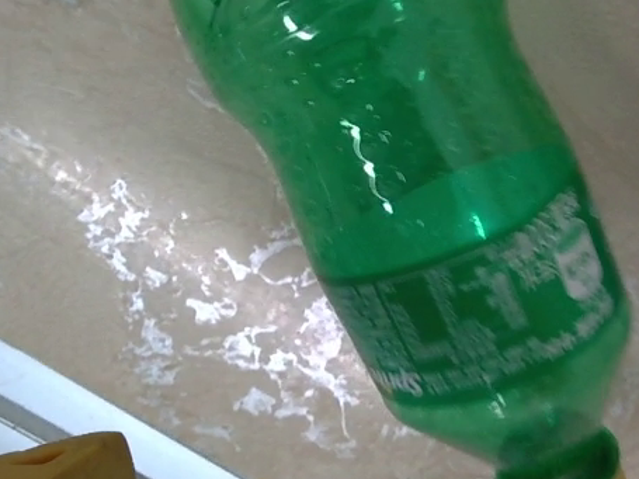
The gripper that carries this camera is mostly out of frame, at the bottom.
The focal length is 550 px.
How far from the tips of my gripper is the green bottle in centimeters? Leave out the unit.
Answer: 7.1
